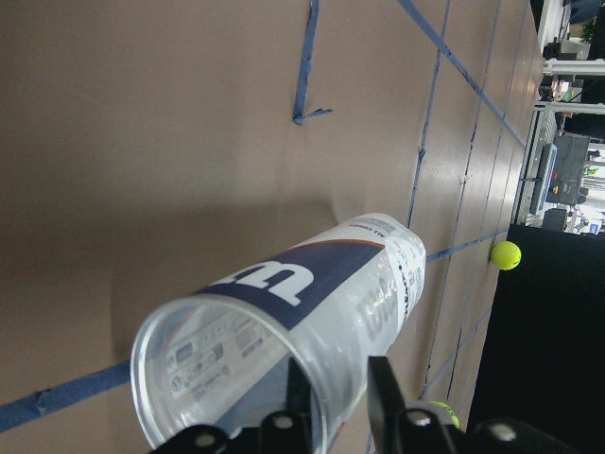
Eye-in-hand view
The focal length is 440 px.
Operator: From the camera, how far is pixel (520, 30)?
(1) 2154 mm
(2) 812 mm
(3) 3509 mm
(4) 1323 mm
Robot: 2
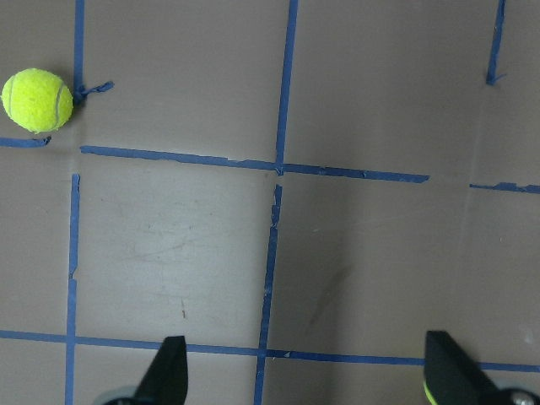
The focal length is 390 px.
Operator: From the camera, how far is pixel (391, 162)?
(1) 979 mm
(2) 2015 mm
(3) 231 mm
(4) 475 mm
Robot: 4
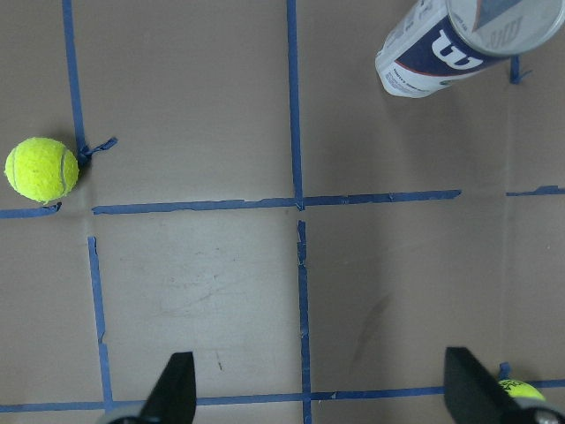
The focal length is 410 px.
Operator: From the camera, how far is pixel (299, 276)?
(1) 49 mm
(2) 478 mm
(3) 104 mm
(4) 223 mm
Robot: 2
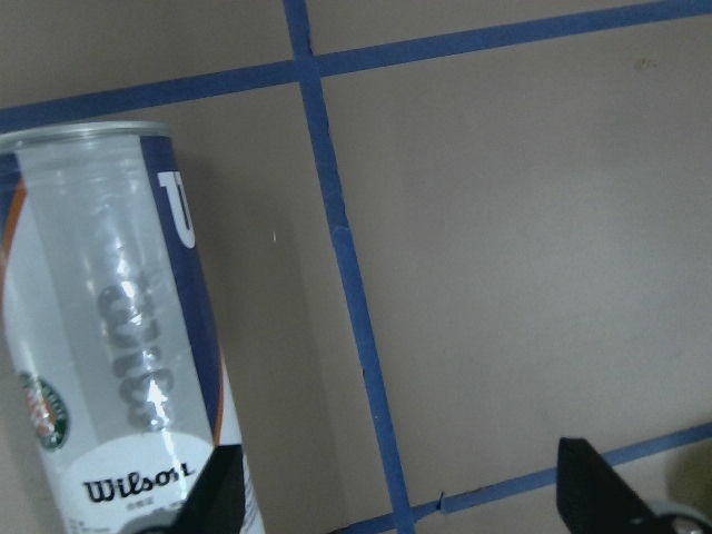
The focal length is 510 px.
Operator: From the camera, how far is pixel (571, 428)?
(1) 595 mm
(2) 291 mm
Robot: 2
